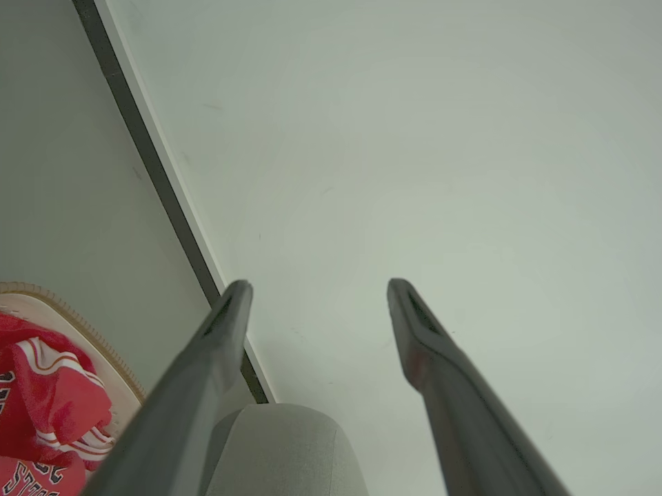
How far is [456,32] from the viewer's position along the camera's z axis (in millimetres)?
561

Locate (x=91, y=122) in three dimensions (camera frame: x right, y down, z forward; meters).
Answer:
(-0.428, -0.225, 0.577)

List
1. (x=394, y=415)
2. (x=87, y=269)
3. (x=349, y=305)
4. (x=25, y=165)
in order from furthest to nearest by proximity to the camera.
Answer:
(x=394, y=415) → (x=349, y=305) → (x=87, y=269) → (x=25, y=165)

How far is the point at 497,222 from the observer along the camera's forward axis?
692 millimetres

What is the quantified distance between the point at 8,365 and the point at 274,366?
2.219 feet

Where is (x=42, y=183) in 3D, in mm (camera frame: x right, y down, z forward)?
(-432, -98, 474)

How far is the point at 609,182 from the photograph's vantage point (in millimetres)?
642

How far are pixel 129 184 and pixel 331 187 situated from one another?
0.404m

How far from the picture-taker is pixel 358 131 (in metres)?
0.638

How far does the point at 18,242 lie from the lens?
42.7cm

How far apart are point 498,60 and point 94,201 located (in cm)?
72.4

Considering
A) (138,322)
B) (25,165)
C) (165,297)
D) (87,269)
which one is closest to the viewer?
(25,165)

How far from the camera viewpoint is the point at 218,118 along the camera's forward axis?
64.8cm

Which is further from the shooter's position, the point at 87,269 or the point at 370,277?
the point at 370,277

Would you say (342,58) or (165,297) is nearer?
(342,58)

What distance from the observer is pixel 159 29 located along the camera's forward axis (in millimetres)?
590

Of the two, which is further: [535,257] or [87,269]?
[535,257]

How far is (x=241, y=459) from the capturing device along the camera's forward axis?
60.9 centimetres

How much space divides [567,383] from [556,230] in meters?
0.435

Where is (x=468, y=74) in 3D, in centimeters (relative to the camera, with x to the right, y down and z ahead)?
(23.0, -29.1, 58.6)

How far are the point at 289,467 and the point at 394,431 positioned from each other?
0.511 meters

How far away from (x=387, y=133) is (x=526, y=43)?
25.3 cm

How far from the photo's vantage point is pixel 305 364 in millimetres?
910
